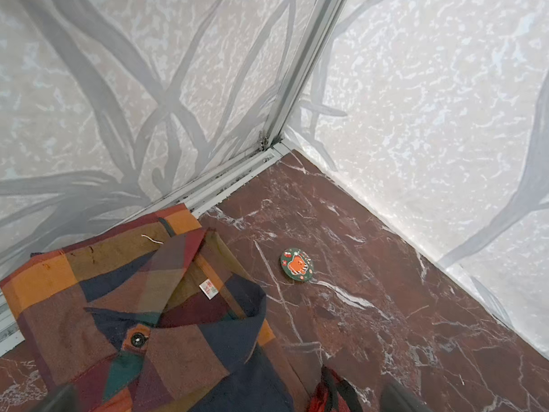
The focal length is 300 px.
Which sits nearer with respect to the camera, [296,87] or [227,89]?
[227,89]

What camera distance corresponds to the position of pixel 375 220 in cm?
57.4

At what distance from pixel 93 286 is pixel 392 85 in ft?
1.642

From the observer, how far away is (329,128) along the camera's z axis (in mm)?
603

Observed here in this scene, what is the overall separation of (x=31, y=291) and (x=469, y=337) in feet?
1.894

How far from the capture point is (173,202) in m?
0.468

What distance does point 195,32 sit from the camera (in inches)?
12.98

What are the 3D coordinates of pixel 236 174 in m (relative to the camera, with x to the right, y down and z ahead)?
(-0.068, -0.050, 0.525)

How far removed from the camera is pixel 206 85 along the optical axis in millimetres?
400

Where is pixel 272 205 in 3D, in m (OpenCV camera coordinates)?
(-0.006, 0.000, 0.493)

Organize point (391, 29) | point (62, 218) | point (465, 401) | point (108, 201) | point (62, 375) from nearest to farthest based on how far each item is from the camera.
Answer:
point (62, 375) → point (62, 218) → point (108, 201) → point (465, 401) → point (391, 29)

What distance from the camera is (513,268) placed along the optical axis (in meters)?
0.541

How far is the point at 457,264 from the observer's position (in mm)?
583

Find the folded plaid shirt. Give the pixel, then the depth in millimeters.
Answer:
(172, 316), 281 millimeters

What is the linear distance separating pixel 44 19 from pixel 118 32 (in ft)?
0.204

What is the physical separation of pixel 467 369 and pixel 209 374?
379 mm

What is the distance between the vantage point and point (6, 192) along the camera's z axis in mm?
243

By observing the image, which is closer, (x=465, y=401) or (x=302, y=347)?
(x=302, y=347)
